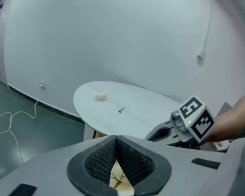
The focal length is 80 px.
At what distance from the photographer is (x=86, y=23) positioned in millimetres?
607

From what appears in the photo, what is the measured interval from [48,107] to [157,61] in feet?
5.244

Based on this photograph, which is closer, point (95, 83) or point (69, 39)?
point (95, 83)

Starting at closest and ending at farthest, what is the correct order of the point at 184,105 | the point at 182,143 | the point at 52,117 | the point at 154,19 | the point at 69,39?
the point at 182,143
the point at 184,105
the point at 154,19
the point at 69,39
the point at 52,117

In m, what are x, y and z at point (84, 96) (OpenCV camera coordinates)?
(-0.199, -0.005, 0.419)

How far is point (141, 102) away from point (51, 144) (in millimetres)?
1067

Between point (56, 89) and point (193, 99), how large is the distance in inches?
50.18

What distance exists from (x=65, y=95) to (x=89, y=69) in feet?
1.630

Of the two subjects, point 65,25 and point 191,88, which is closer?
point 65,25

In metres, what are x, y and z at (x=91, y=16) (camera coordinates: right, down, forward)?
(-0.279, -0.773, 0.578)

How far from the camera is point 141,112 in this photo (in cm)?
48.2

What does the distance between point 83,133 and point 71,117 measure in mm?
307

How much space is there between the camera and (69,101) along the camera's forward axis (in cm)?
99.8

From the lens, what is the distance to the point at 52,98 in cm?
98.6

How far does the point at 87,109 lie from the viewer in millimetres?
346

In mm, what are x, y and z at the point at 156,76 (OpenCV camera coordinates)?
(348, -223, 843)

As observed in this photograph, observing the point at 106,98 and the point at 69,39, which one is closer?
the point at 106,98

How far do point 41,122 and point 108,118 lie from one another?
119.3cm

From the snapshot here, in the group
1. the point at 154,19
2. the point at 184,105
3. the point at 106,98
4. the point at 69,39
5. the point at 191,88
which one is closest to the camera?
the point at 184,105

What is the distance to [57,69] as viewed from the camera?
0.806 m

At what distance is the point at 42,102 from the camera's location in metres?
1.013

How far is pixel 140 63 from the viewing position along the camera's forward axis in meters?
0.791

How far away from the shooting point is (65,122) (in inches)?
41.63
